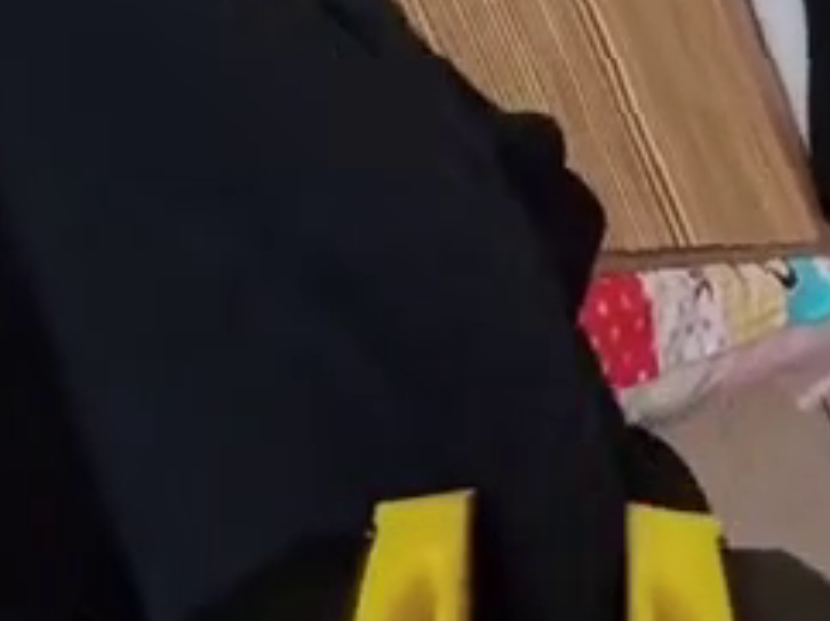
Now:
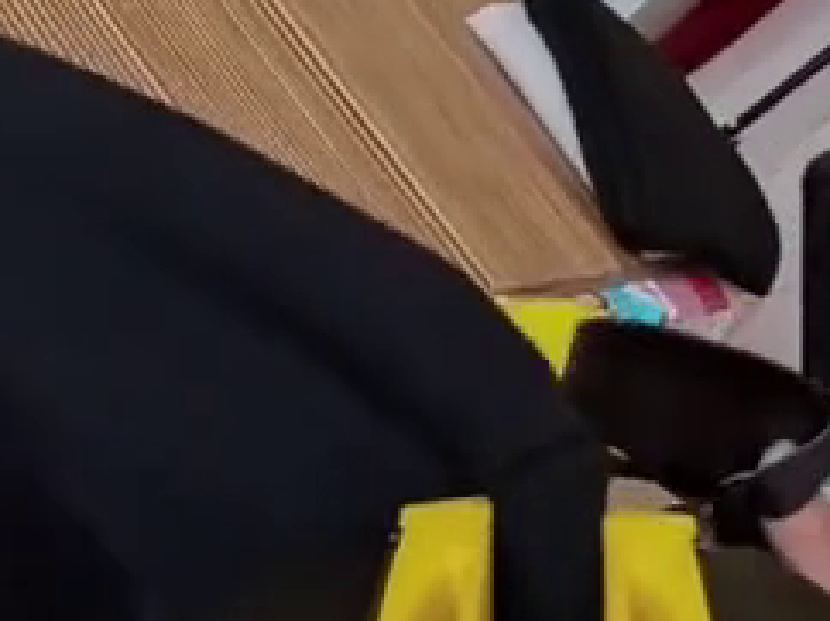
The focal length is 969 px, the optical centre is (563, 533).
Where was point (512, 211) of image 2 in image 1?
[726, 155]
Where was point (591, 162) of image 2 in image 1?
[814, 120]
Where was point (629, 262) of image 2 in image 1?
[825, 233]
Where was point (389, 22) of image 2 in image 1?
out of view
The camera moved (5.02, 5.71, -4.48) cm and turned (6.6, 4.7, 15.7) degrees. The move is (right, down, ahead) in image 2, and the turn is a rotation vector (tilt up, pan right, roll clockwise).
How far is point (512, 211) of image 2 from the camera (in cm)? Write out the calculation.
Match in image 1: (726, 155)
Lens distortion: too large to triangulate
Estimated depth ≈ 108.5 cm
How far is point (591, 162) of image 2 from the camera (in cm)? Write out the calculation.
Match in image 1: (814, 120)
Lens distortion: too large to triangulate
Estimated depth ≈ 128.6 cm
